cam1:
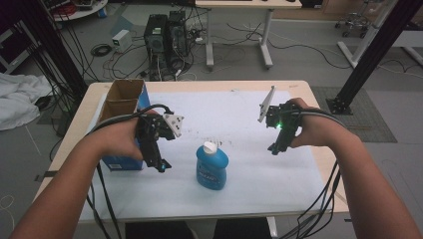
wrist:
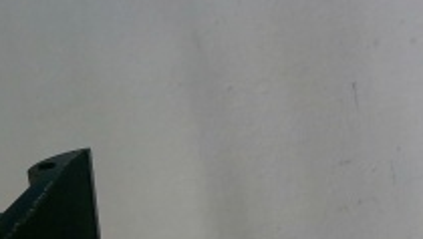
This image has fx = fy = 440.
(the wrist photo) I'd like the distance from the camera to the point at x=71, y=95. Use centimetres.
24
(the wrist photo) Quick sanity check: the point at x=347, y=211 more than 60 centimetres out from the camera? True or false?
false
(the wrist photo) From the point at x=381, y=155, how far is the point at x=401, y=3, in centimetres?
9
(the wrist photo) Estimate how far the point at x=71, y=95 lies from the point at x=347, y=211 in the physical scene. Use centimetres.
17
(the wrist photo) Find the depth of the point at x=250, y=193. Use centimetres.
25
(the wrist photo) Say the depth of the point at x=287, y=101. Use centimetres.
25
